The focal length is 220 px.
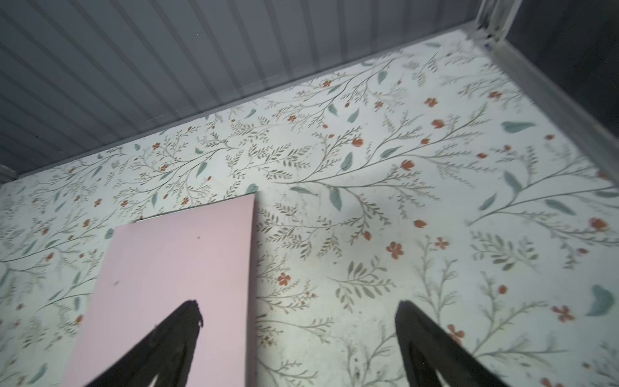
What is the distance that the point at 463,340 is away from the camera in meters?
0.186

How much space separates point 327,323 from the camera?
21.9 centimetres

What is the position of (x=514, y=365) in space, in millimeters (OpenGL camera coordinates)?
(170, -130, -170)

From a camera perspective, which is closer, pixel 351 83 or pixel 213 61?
pixel 351 83

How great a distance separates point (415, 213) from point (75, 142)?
2.527 feet

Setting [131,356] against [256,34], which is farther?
[256,34]

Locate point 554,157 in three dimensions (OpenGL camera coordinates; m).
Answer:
(0.274, 0.032, -0.232)

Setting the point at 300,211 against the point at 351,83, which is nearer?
the point at 300,211

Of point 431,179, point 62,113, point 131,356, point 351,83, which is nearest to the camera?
point 131,356

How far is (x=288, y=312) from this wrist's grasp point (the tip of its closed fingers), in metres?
0.159

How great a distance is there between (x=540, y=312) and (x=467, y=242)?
67 millimetres

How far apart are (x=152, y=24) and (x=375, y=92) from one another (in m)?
0.386

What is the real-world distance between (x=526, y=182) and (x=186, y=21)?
517mm

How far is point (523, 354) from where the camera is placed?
17.2cm

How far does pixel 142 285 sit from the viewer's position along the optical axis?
26.9 cm

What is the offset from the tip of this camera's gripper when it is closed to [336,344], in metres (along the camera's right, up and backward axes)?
(0.038, -0.090, -0.115)

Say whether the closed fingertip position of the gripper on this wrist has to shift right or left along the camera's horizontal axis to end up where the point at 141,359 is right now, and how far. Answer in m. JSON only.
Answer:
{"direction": "left", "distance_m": 0.044}

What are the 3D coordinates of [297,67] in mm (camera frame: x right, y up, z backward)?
(-2, 231, -443)

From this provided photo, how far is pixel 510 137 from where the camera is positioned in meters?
0.255

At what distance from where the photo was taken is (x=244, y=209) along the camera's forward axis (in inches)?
11.98

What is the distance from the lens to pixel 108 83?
1.428 ft

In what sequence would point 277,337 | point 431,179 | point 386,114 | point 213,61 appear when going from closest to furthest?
point 277,337
point 431,179
point 386,114
point 213,61

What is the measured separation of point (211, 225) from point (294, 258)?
0.413ft

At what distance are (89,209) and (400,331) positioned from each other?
1.806 feet

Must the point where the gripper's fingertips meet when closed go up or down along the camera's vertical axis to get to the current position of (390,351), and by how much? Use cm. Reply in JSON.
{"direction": "down", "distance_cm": 8.6}

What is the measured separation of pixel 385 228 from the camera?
0.812ft

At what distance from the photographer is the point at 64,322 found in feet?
1.005
